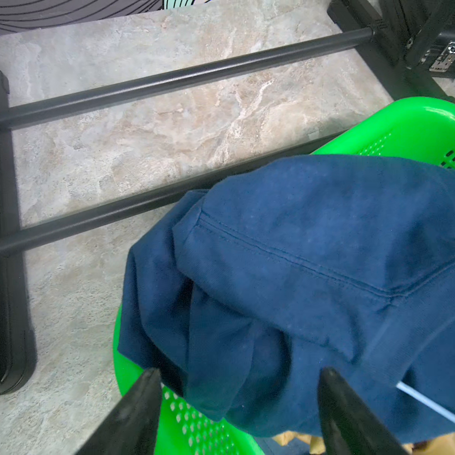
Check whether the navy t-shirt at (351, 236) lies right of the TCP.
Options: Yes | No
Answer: Yes
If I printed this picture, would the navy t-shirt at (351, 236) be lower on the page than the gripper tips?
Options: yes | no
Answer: no
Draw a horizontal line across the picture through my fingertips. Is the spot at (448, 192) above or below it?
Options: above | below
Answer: above
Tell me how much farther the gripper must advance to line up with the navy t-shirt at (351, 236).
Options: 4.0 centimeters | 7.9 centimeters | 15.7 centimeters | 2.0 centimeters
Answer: 7.9 centimeters
